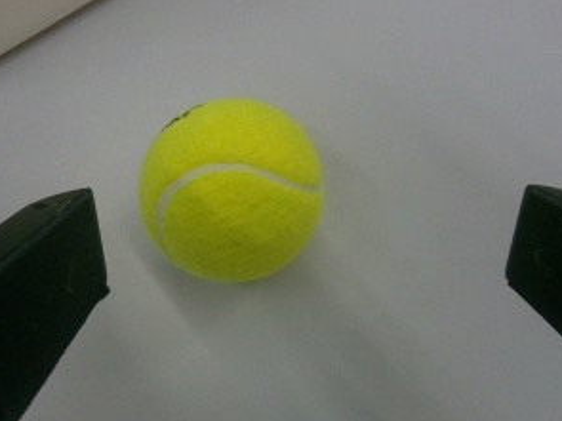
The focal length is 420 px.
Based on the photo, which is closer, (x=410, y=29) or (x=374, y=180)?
(x=374, y=180)

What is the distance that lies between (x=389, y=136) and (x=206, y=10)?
0.134 metres

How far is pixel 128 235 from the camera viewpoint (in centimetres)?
18.5

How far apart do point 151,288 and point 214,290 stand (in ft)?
0.088

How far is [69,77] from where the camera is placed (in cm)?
22.5

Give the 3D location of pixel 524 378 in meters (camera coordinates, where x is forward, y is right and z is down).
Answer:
(0.160, 0.094, 0.065)

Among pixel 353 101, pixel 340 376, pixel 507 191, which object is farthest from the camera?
pixel 353 101

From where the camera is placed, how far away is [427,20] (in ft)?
0.795

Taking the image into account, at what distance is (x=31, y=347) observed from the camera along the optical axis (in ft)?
0.219

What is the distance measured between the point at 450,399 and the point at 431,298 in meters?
0.039

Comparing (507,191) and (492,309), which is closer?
(492,309)

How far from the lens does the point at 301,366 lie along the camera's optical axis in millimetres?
162

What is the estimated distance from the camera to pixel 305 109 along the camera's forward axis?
0.215 metres

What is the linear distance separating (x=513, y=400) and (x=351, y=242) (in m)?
0.085

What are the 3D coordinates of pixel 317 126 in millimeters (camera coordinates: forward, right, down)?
(210, 18, -42)

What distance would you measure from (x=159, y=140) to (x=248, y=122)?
0.103 feet

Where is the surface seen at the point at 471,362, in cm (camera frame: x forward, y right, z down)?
(16.3, 7.5, 6.0)

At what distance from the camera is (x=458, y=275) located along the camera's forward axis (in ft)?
0.582

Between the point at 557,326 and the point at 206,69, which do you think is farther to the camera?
the point at 206,69

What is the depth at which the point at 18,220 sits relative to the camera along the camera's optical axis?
0.075 metres

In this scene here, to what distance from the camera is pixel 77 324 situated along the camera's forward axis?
0.080 meters

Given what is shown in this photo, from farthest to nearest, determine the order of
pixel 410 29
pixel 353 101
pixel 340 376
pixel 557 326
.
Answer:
1. pixel 410 29
2. pixel 353 101
3. pixel 340 376
4. pixel 557 326

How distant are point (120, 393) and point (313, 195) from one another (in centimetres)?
10.6
